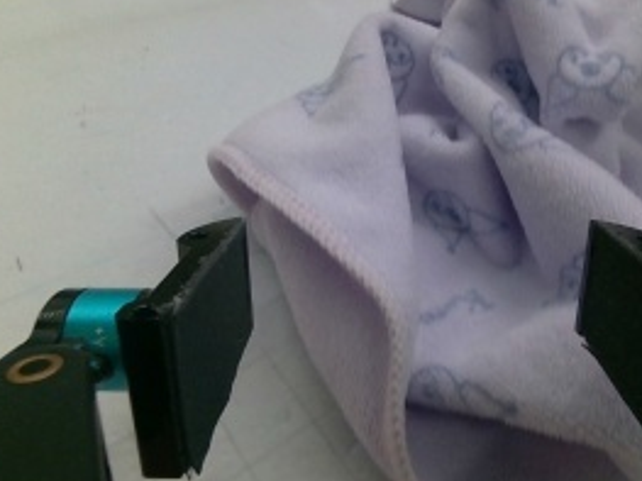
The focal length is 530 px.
Pixel (350, 448) is how far from the camera, in centimetres? Roughly is fine. Digits only.

14

I need the depth offset of pixel (240, 120) relative to pixel (589, 462), please. (in centimetres) Roughly is fine. Digits only.

11

Work out how far pixel (562, 386) is from the camera's viewpoint. (in centimetres) Roughly is fine. Digits only.

10

camera to pixel (496, 462) distance pls
(in centimetres) Roughly is fine. Digits only.

12

Tell me the distance from the viewpoint to pixel (272, 28). (in centimetres) Roughly is fine. Digits only.

28

How far away does pixel (179, 311) sit from the point where this was shot, in centimetres? Roughly is fine. Digits only.

7

